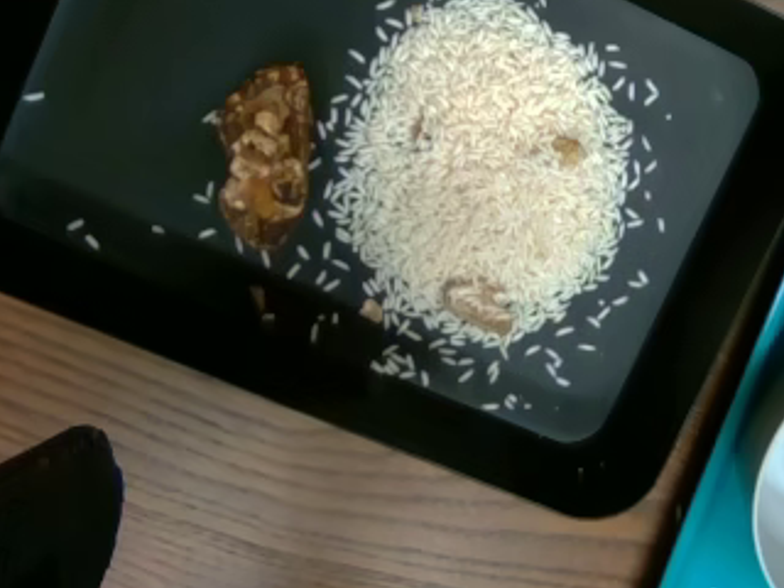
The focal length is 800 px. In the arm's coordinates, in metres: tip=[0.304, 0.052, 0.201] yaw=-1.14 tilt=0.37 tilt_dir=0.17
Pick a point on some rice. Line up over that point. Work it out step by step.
Rice: at (464, 204)
Where the gripper would land: (445, 229)
Offset right in the image ≈ 0.007 m
Offset up in the image ≈ 0.009 m
Image right, in the arm's axes = (cos(yaw), sin(yaw)) = (cos(-1.14), sin(-1.14)) = (0.418, -0.909)
Image up, in the arm's axes = (-sin(yaw), cos(yaw)) = (0.909, 0.418)
Move = offset right × image right + offset up × image up = 0.007 × (0.418, -0.909) + 0.009 × (0.909, 0.418) = (0.011, -0.003) m
New position = tip + move = (0.304, 0.052) + (0.011, -0.003) = (0.315, 0.049) m
Length of the move = √(0.011² + (-0.003)²) = 0.011 m
Lined up before moving (within 0.02 m)? 0.011 < 0.02, so yes
